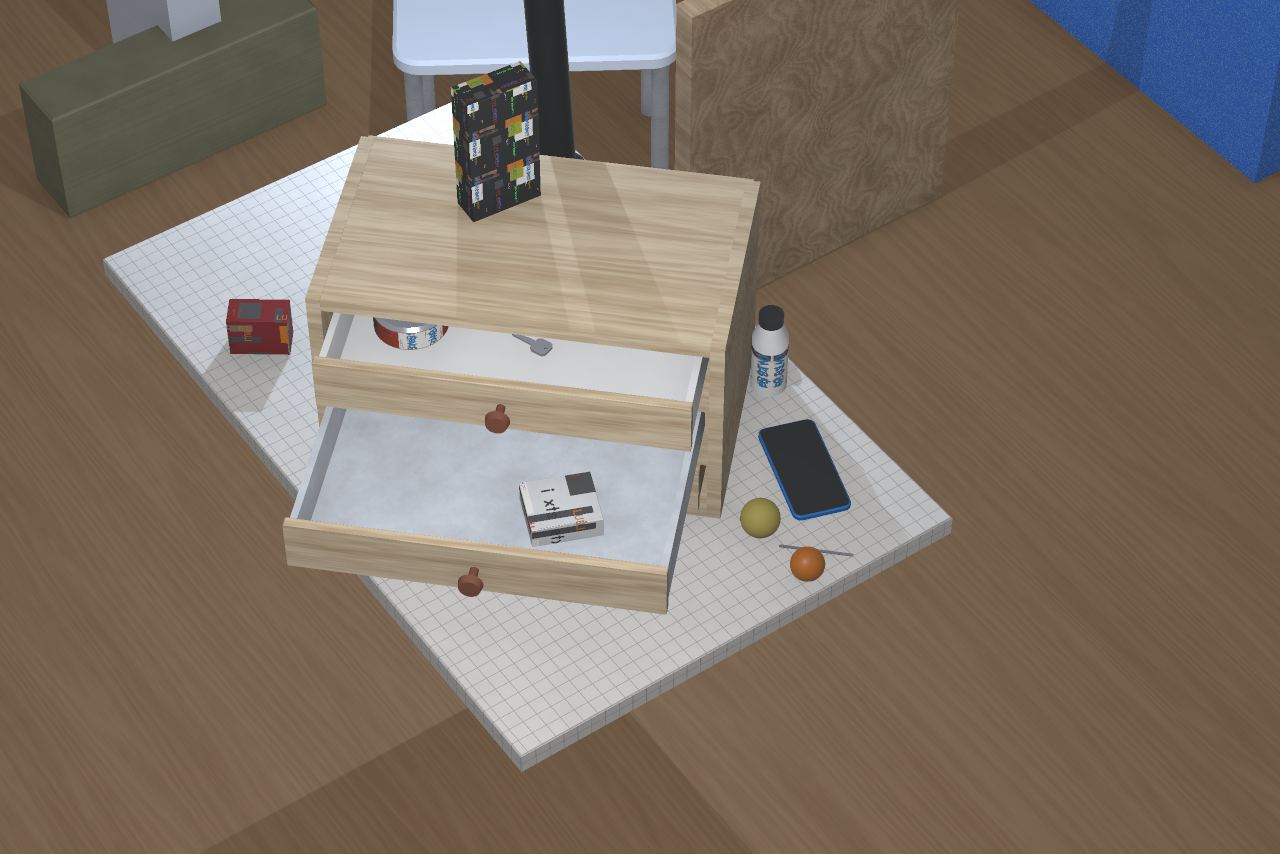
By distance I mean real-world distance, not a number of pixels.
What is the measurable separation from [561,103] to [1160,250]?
5.709ft

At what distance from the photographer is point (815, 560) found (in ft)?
11.36

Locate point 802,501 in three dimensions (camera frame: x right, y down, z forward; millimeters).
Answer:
(187, 86, 3561)

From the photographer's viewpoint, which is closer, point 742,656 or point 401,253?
point 401,253

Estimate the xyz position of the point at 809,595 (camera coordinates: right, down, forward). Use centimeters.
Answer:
(19.0, 18.9, 347.7)

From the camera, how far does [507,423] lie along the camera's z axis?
3.34m

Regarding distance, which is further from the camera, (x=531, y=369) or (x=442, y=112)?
(x=442, y=112)

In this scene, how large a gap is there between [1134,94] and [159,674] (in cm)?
201.1

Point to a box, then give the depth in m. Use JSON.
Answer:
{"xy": [259, 326], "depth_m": 3.697}

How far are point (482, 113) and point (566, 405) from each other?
13.12 inches

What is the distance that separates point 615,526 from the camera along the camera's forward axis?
3405 mm

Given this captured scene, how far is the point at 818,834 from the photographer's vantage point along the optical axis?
430.9 cm

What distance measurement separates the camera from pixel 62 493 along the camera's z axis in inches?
186.68

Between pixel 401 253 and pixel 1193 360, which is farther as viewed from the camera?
pixel 1193 360

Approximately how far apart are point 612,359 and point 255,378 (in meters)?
0.50

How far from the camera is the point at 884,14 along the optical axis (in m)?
4.79

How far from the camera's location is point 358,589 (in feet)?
15.13

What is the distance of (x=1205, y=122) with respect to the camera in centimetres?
525.4
